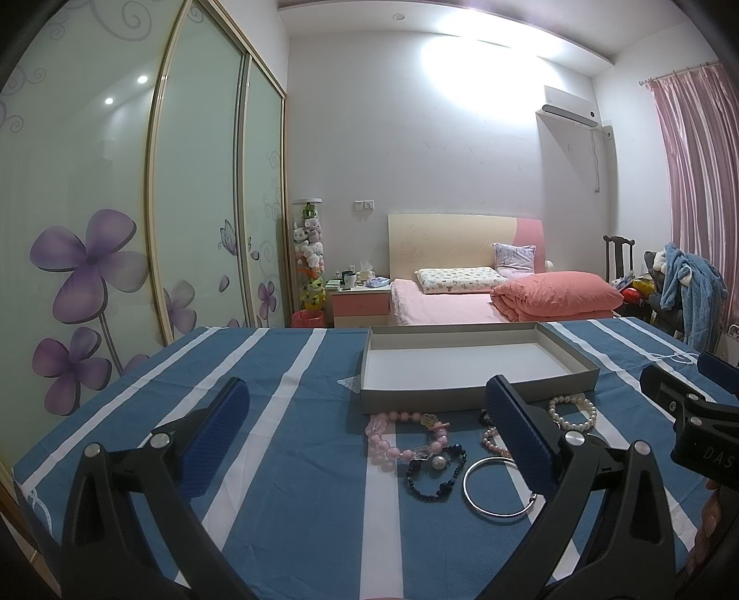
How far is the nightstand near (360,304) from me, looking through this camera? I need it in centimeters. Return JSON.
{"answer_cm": 214.6}
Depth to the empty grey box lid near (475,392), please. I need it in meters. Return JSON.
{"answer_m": 0.288}
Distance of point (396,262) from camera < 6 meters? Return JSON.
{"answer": true}
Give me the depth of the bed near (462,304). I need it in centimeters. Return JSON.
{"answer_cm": 169.8}
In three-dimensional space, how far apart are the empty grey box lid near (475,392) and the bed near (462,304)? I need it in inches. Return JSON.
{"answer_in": 58.5}
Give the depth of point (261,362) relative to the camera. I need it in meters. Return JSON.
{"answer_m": 0.434}
